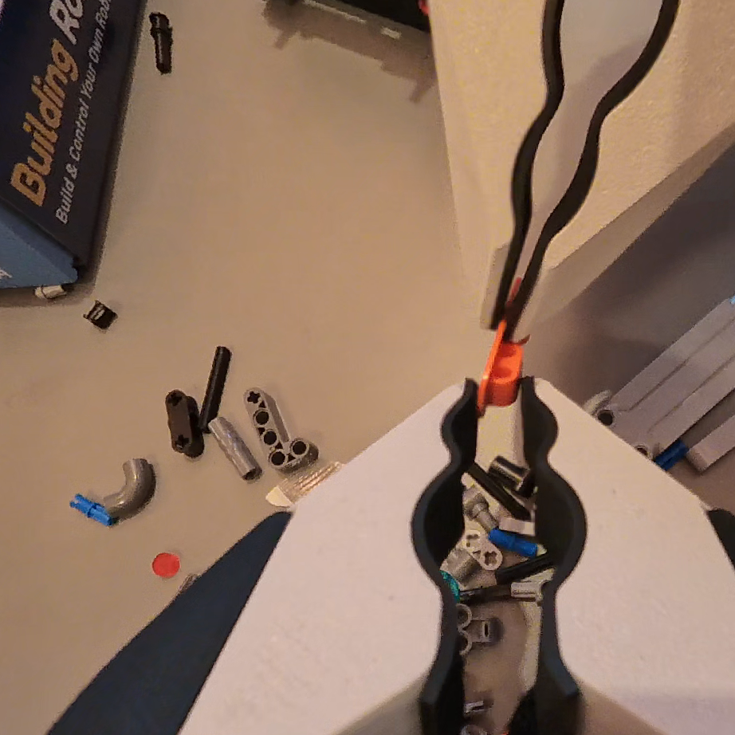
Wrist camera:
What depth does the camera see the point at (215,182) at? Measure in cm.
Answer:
28.6 centimetres, roughly.
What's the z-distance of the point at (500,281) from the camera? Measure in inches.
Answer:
Around 5.3 inches.
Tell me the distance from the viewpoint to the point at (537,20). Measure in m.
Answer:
0.111 metres from the camera.
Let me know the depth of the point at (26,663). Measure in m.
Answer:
The point at (26,663) sits about 0.235 metres away.
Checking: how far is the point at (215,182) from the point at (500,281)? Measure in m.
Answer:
Close to 0.180 metres.
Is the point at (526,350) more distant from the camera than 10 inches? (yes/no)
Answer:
No.
